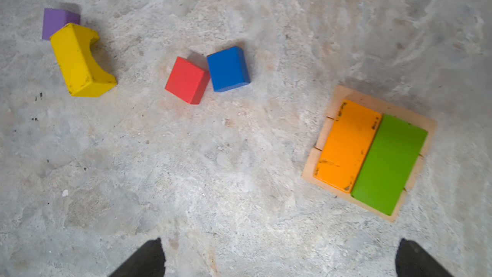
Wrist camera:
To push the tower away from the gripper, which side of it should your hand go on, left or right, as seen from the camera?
left

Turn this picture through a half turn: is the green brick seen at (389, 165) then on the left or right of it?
left

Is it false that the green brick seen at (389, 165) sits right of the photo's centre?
no

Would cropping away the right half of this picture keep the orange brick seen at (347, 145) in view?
no

